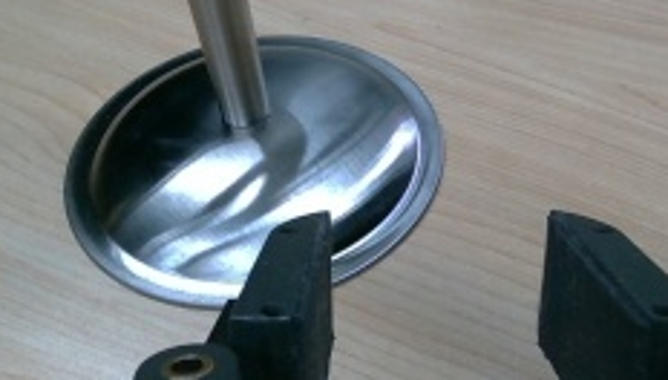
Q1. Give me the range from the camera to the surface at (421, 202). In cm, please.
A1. 22.7

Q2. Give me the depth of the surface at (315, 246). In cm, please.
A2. 9.4

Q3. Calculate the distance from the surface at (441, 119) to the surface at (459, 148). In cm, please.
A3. 1.8

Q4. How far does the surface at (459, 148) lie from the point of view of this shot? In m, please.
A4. 0.248

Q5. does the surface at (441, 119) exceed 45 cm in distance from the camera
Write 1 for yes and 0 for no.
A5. 0

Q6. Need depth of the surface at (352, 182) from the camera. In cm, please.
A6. 23.3

